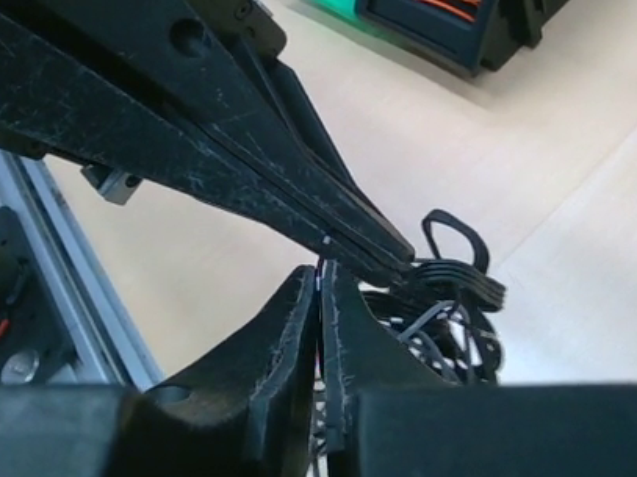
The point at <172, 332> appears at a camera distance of 39.9 centimeters.
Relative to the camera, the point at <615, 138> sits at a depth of 33.4 centimeters.
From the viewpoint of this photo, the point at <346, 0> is 44.5 centimeters away.
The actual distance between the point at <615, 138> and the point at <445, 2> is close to 17.7 centimeters.
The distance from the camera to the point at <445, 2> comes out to 44.3 centimeters.
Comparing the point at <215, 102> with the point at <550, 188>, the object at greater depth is the point at <550, 188>.
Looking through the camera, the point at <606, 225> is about 31.1 centimeters away.
